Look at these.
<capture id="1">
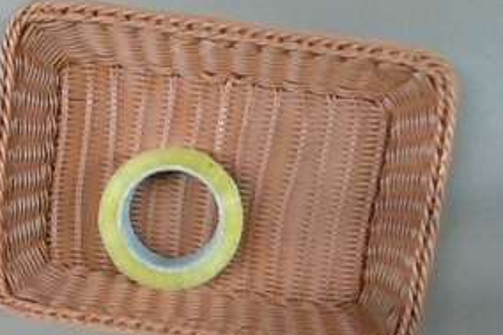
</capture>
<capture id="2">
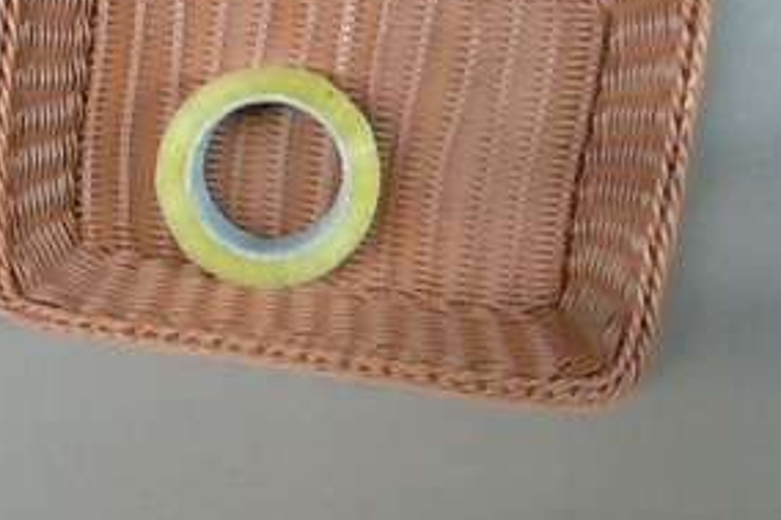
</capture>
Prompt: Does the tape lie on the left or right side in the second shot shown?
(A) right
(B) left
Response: (B) left

